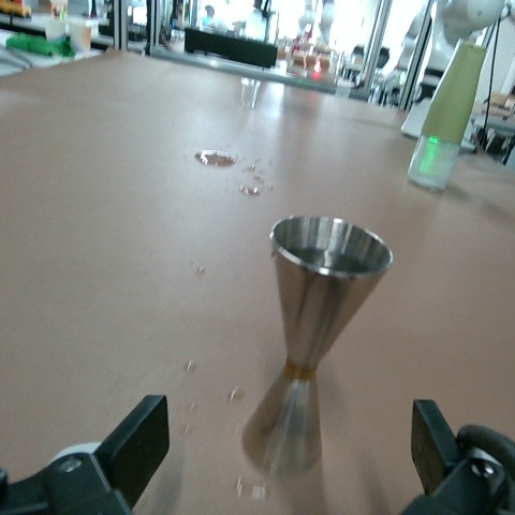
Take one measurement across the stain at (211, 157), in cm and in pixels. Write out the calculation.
Physical size ≈ 6.0 cm
Edge pixels: (194, 155), (235, 160)
Size in pixels = √((235 − 194)² + (160 − 155)²) = 41 px
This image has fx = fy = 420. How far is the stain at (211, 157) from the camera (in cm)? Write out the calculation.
Distance from the camera = focal length × physical size ÷ size in pixels = 420 × 6.0 ÷ 41 = 61.5 cm
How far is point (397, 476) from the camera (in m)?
0.212
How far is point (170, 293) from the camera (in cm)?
30.8
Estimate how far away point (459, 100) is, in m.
0.661
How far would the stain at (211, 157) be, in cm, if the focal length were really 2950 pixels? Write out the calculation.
Distance from the camera = focal length × physical size ÷ size in pixels = 2950 × 6.0 ÷ 41 = 431.7 cm
